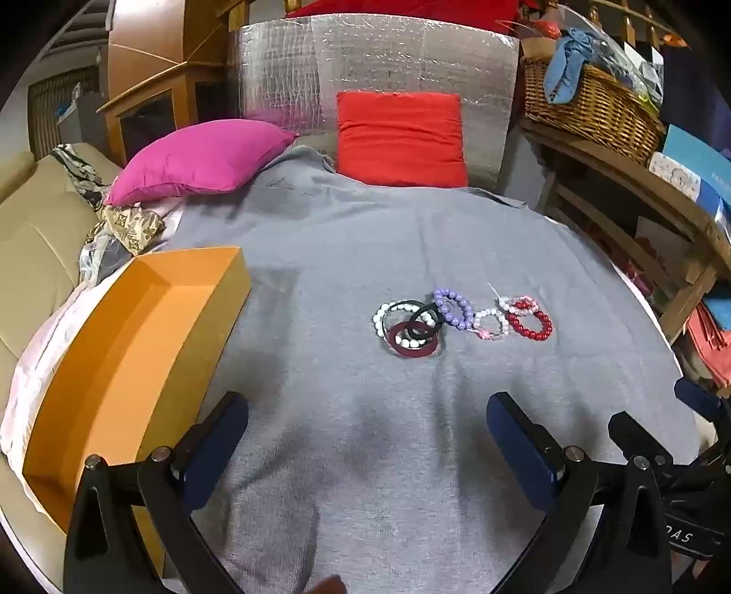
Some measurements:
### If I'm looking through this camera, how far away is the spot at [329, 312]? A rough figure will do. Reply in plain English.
The spot at [329, 312] is at a depth of 32 cm.

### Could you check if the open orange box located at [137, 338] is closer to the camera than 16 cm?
Nope.

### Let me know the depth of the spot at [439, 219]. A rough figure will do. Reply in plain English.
The camera sees the spot at [439, 219] at a depth of 51 cm.

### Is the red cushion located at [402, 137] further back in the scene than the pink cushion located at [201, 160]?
Yep.

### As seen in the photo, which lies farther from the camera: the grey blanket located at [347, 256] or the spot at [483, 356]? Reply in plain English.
Between the grey blanket located at [347, 256] and the spot at [483, 356], the one lying at greater depth is the grey blanket located at [347, 256].

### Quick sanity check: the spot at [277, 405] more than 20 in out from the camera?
Nope.

